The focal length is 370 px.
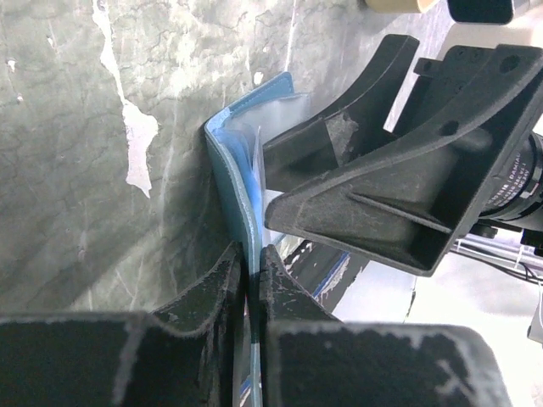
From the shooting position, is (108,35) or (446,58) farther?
(446,58)

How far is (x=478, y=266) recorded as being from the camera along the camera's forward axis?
3.285ft

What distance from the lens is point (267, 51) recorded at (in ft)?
0.651

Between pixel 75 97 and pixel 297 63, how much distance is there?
14.3 cm

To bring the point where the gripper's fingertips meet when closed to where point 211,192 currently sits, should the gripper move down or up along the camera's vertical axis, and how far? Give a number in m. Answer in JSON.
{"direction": "up", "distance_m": 0.024}

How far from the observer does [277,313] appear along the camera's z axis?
0.260 ft

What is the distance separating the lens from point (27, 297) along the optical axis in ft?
0.397

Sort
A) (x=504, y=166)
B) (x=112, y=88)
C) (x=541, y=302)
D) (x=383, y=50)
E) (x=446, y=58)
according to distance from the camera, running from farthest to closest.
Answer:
(x=541, y=302) > (x=383, y=50) > (x=446, y=58) > (x=504, y=166) > (x=112, y=88)

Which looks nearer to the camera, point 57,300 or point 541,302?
point 57,300

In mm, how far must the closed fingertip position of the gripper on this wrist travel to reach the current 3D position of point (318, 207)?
31

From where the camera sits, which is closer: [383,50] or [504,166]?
[504,166]

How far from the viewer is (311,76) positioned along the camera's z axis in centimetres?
24.4

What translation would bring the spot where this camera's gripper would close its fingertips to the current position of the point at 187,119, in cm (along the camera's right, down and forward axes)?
(-3.1, -5.6, 1.3)

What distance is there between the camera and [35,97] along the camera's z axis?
109 mm

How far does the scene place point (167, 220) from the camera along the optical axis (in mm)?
166

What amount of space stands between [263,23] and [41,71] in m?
0.117

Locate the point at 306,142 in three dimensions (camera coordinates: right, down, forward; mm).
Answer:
(19, -33, 197)

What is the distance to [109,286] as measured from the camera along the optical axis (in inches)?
5.82

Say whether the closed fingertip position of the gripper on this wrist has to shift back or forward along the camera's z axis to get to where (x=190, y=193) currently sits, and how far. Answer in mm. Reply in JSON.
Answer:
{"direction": "forward", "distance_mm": 25}

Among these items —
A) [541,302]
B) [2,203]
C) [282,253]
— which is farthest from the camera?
[541,302]

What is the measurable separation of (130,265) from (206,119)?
0.074 meters

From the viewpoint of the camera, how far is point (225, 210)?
0.579ft

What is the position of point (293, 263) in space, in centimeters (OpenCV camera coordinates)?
(1.7, 4.7, 28.7)

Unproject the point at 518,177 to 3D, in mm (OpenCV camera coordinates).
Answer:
(125, -13, 184)

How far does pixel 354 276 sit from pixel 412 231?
0.266 m

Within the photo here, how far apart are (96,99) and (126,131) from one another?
0.054ft

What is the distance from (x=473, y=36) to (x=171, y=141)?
16.1 centimetres
